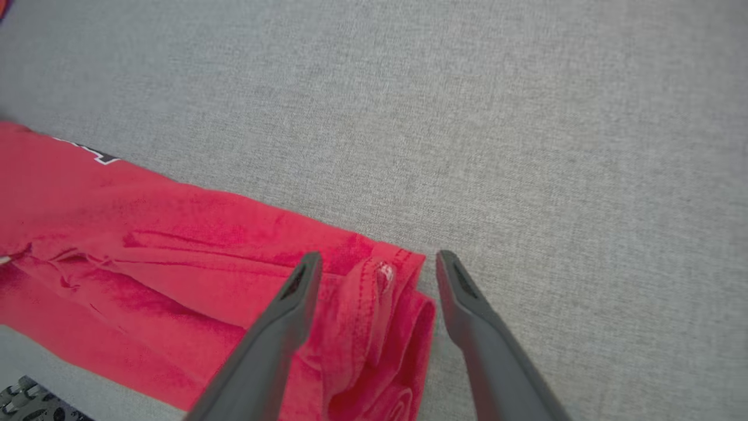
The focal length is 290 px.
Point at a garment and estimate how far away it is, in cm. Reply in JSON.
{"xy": [154, 259], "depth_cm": 14.2}
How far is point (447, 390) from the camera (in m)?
0.130
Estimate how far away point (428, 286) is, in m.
0.137
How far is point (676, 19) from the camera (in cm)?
15.0
